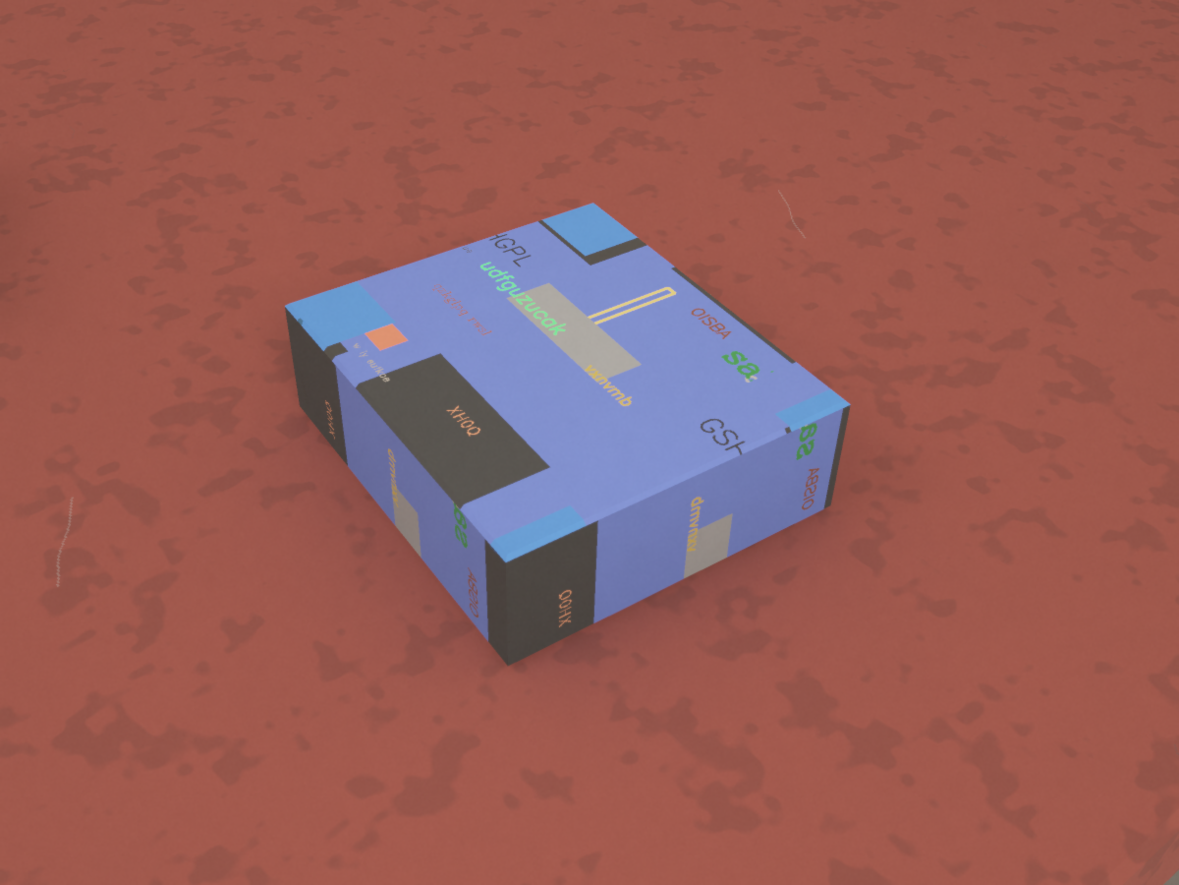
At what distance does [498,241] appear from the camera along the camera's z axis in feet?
0.94

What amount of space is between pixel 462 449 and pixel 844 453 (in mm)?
87

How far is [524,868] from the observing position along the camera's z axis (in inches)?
8.03

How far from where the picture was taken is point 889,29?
17.31 inches

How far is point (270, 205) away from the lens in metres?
0.35

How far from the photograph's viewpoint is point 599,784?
216 mm

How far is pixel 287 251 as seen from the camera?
33.1cm

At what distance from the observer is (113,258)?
1.072 ft

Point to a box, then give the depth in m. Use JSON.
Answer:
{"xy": [562, 421], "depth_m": 0.242}

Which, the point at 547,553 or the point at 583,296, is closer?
the point at 547,553

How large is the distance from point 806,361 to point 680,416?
68 millimetres

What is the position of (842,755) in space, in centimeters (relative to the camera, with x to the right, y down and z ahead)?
(4.2, 5.2, 22.1)

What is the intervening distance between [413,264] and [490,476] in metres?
0.07

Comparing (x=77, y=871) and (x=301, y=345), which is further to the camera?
(x=301, y=345)

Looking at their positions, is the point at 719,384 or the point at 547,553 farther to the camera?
the point at 719,384

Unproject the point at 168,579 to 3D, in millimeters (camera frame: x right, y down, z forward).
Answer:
(-77, 25, 247)

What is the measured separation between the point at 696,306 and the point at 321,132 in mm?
156

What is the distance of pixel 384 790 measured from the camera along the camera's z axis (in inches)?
8.43
